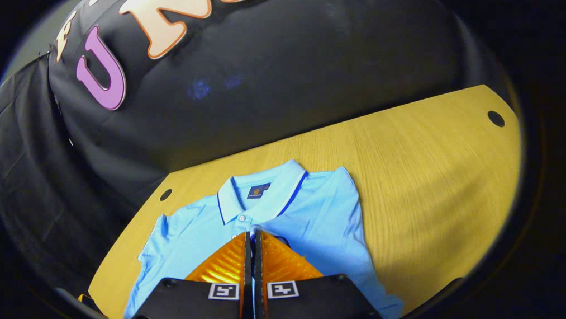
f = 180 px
Which is nearest the camera out of pixel x=157, y=202 and pixel x=153, y=104?
Answer: pixel x=153, y=104
Need depth of pixel x=256, y=21 from the camera.
Answer: about 22.7 cm
Distance of pixel x=196, y=52 from camera < 13 cm? Answer yes or no.
Answer: no
What's the front-to-back distance from pixel x=219, y=49 to pixel x=139, y=98, relative to the camera?
Answer: about 6.3 cm
At what distance from the camera does pixel x=318, y=159 appear?
Answer: about 31.7 cm
How far off is pixel x=318, y=159 from pixel x=219, y=49?
Answer: about 30.4 cm
